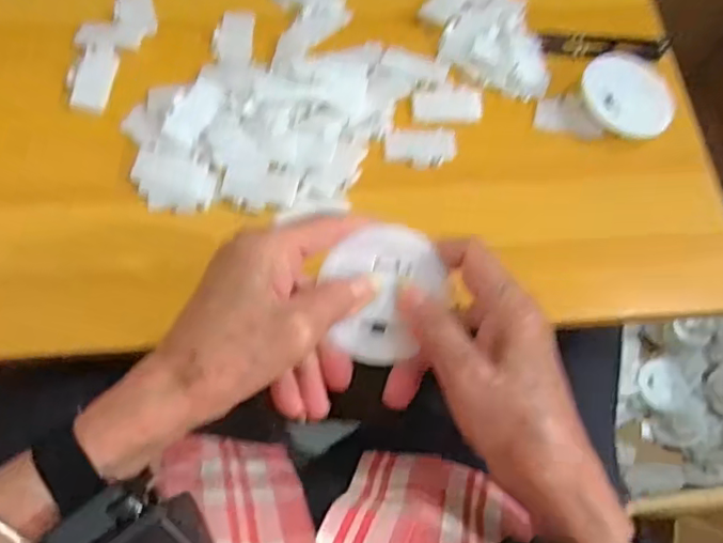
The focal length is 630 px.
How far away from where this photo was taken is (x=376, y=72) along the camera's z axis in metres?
0.451

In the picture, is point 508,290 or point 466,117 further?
point 466,117

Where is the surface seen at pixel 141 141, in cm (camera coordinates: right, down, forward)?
(-14.6, -8.6, 41.8)

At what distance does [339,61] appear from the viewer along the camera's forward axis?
17.80 inches

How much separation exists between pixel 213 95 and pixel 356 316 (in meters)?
0.206

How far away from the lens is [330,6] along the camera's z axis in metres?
0.474

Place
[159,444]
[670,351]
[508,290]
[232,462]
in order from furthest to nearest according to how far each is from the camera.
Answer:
[670,351]
[232,462]
[508,290]
[159,444]

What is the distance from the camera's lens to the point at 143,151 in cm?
41.4

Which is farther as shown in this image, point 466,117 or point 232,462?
point 466,117

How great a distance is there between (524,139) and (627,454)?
577 mm

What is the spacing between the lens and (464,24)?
1.527 ft

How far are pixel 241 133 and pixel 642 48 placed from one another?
300 mm

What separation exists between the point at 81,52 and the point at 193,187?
0.466 feet

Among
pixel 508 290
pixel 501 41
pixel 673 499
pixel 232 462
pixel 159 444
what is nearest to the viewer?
pixel 159 444

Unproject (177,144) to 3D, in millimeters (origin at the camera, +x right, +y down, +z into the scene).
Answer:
(-122, -84, 416)

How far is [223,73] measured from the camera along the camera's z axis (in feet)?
1.449

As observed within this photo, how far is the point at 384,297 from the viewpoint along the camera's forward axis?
0.322m

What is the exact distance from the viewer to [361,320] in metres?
0.321

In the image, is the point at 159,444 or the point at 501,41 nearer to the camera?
the point at 159,444

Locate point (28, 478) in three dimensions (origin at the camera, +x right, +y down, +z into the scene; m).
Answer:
(-0.132, 0.082, 0.249)

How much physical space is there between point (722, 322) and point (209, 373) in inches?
31.35

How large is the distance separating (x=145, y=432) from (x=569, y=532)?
0.587 ft

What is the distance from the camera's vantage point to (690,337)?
0.840 meters
